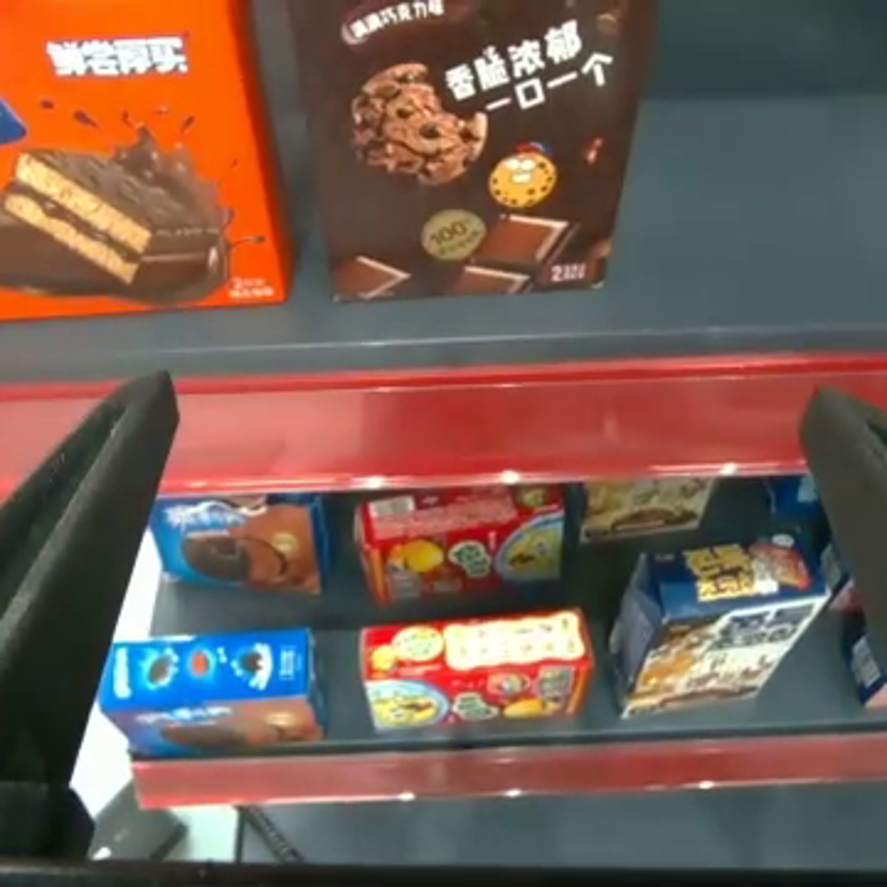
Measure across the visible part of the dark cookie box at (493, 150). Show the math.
Actual span: about 7.0 cm
Opposite edges: (314, 150), (629, 150)
Span in pixels = 629 - 314 = 315 px
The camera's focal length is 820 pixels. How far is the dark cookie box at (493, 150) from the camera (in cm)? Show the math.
Distance = focal length * actual span / span in pixels = 820 * 7.0 / 315 = 18.2 cm
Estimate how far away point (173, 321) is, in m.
0.210
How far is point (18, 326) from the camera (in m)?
0.212
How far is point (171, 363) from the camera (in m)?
0.205
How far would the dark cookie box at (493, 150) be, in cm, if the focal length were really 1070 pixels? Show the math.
Distance = focal length * actual span / span in pixels = 1070 * 7.0 / 315 = 23.8 cm
